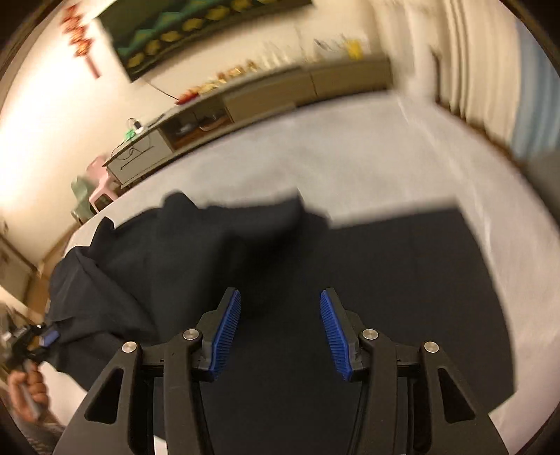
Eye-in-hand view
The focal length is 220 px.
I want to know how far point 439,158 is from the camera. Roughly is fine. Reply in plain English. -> 24 cm or so.
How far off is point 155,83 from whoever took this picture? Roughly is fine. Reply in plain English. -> Somewhere near 119 cm.
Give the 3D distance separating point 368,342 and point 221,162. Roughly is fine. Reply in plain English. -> Approximately 40 cm.
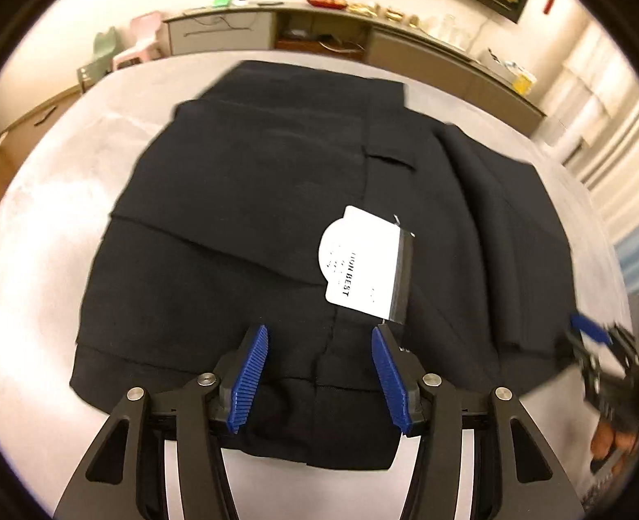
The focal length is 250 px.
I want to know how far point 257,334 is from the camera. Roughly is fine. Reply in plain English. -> 10 cm or so.
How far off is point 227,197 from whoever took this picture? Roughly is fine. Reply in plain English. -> Somewhere near 15 cm.
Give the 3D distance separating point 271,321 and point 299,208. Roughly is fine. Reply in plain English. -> Approximately 7 cm.
